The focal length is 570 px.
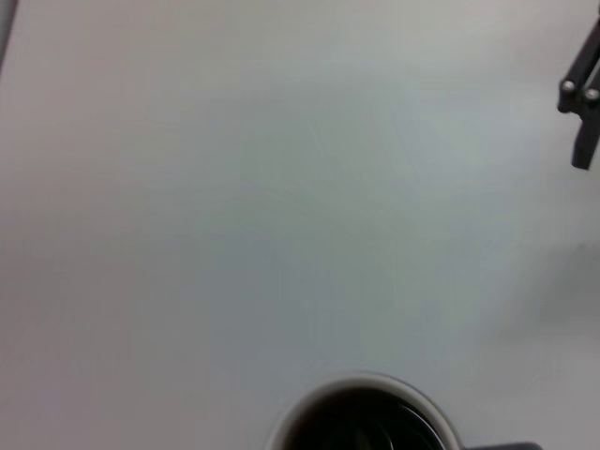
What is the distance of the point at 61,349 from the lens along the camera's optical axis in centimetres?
36.4

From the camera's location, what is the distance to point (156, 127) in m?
0.425

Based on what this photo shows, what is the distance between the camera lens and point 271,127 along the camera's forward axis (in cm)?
40.5

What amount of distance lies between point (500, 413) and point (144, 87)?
33.4cm

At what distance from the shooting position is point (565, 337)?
1.023 feet

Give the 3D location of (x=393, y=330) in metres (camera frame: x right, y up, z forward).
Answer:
(0.057, -0.059, 0.330)

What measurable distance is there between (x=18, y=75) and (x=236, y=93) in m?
0.194

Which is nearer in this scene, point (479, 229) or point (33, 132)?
point (479, 229)

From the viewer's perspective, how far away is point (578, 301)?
31.8 cm

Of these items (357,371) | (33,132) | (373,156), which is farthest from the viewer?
(33,132)

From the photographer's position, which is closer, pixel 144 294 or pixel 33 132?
pixel 144 294

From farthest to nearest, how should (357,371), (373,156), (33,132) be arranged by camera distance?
(33,132) > (373,156) > (357,371)

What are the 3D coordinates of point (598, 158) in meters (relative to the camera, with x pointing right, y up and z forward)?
(0.185, 0.042, 0.350)

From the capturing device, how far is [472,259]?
33.9 centimetres

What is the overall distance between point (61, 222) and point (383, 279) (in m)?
0.229

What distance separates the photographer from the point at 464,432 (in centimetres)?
30.1

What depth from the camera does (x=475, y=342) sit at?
31.9 centimetres

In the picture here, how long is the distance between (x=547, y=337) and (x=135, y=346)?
0.240 metres

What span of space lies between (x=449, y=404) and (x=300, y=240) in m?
0.130

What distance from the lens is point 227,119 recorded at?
1.362ft

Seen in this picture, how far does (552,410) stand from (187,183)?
0.863ft

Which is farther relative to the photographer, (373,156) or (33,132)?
(33,132)

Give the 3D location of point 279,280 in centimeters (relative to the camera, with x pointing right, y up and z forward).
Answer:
(-0.9, -3.3, 35.5)
